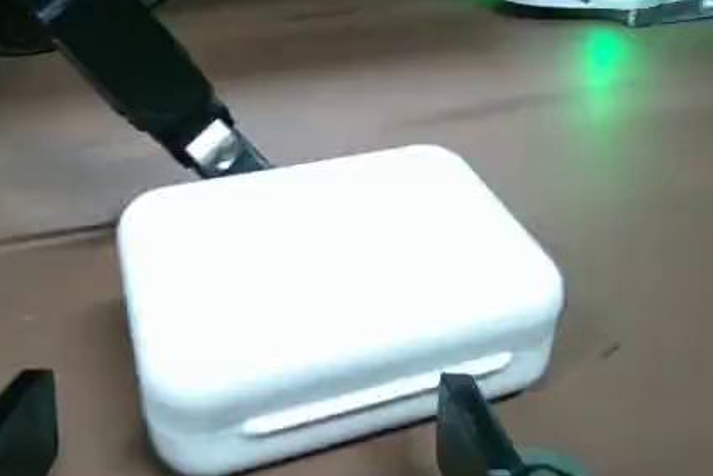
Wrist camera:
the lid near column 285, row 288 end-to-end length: 10.7 centimeters
